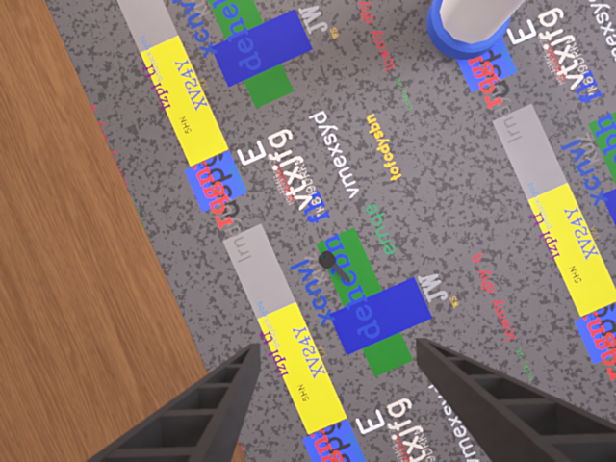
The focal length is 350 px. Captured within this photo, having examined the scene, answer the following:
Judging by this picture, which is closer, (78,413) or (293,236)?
(293,236)

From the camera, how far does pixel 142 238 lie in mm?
1182

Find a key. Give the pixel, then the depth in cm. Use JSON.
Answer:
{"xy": [330, 263], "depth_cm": 41.5}

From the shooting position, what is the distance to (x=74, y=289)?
46.69 inches

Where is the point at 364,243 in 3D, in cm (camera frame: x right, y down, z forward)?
(6.8, 1.4, 41.8)

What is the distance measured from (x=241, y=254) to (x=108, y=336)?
1023 millimetres

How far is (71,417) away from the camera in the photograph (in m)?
1.185

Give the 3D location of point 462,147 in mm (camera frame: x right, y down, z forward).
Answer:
(184, -99, 416)

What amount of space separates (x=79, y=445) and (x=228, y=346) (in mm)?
1180

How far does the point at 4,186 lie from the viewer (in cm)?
119.2

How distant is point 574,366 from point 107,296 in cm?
126.2

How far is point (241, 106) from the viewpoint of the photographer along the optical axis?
0.421m

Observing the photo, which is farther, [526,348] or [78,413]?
[78,413]

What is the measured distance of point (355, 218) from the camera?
0.418 meters

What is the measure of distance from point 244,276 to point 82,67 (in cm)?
32.3

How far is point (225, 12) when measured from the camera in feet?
1.385

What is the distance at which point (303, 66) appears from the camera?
420 mm
